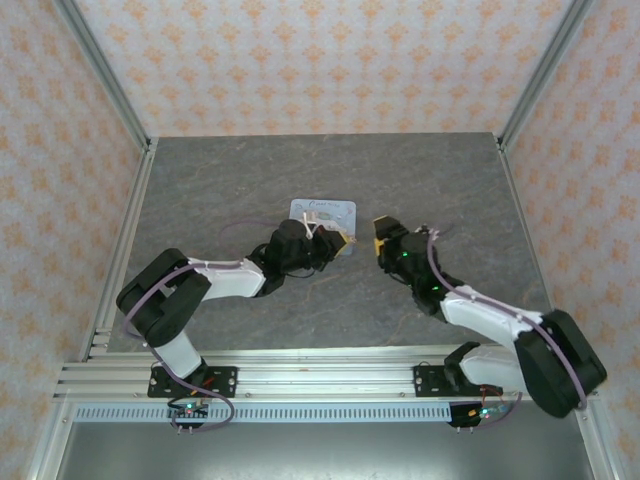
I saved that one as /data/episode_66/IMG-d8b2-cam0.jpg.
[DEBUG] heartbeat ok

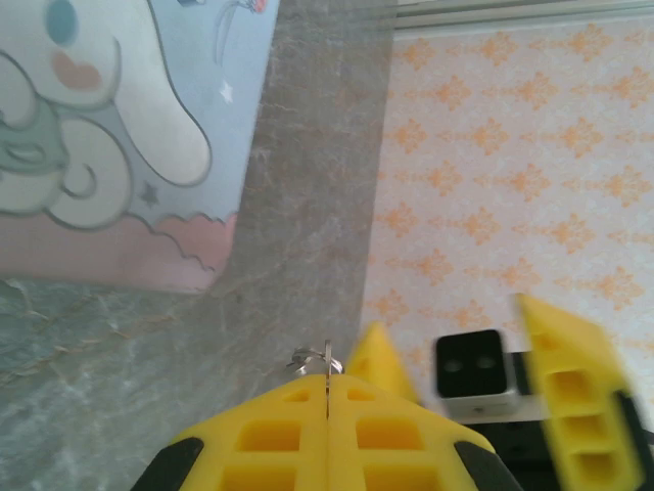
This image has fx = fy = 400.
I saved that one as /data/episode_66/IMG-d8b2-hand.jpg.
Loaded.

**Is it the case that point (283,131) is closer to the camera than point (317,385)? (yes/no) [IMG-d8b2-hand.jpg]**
no

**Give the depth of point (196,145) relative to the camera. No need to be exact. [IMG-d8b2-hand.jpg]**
about 107 millimetres

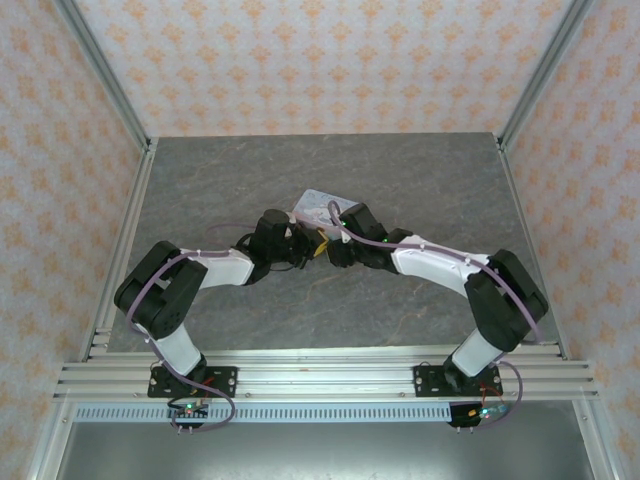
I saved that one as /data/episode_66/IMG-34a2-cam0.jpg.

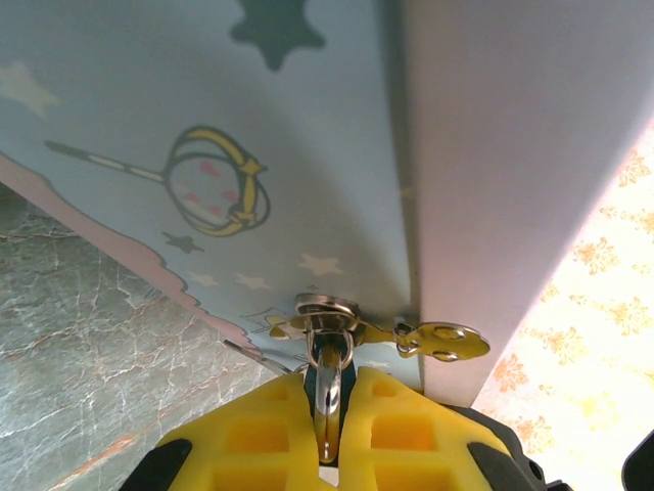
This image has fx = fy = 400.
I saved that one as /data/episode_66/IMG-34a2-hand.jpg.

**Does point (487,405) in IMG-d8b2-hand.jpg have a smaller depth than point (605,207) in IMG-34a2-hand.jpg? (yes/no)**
yes

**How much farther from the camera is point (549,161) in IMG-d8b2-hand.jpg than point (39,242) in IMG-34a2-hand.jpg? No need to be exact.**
493 millimetres

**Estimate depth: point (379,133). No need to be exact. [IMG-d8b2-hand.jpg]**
about 604 millimetres

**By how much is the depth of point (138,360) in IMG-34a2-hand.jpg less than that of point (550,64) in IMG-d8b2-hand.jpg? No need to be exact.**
462 millimetres

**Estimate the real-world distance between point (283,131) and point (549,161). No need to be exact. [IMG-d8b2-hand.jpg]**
about 463 millimetres

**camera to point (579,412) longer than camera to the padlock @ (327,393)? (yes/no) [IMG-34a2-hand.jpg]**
yes

